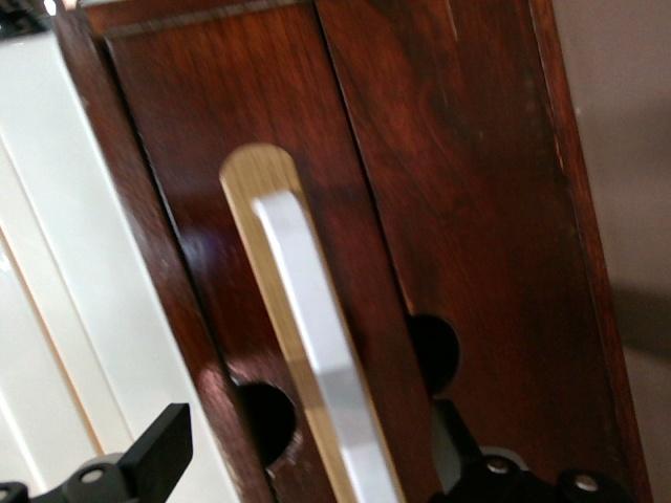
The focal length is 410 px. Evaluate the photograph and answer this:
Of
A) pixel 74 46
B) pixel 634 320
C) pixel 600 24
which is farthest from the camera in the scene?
pixel 634 320

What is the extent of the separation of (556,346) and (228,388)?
161 millimetres

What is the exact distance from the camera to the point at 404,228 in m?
0.178

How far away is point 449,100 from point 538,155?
5.2cm

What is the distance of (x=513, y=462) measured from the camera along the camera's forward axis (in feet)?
0.338

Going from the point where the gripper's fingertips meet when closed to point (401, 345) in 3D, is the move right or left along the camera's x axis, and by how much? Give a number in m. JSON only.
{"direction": "right", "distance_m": 0.040}

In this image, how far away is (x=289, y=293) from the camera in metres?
0.138

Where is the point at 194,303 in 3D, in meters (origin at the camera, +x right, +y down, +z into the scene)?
(-0.057, 0.018, 0.160)

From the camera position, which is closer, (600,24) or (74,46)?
(74,46)

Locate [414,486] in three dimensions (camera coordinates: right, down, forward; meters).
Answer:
(0.037, 0.111, 0.195)

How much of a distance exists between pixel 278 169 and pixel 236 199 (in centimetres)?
2.0

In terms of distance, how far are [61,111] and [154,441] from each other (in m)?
0.117

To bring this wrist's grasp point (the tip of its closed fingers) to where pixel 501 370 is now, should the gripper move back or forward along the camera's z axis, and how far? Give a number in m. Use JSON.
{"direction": "forward", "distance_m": 0.036}

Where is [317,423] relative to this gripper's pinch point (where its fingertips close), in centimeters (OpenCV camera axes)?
(0.3, 1.9, 1.0)

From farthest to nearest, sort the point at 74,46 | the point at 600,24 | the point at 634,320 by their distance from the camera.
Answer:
the point at 634,320, the point at 600,24, the point at 74,46

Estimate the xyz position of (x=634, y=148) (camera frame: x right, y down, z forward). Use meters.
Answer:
(0.129, -0.047, 0.175)

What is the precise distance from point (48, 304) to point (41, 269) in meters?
0.013

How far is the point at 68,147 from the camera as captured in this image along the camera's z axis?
14.4 centimetres

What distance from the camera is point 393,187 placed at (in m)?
0.175

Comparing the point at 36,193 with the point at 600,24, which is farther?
the point at 600,24

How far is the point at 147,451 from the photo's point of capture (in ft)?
0.367

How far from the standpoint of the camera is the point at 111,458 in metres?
0.157

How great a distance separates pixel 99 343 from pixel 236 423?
6.3 cm

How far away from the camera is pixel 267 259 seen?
15.8 cm

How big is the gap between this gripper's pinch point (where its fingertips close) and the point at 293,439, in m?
0.033

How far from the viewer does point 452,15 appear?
172 mm

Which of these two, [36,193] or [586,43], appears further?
[586,43]
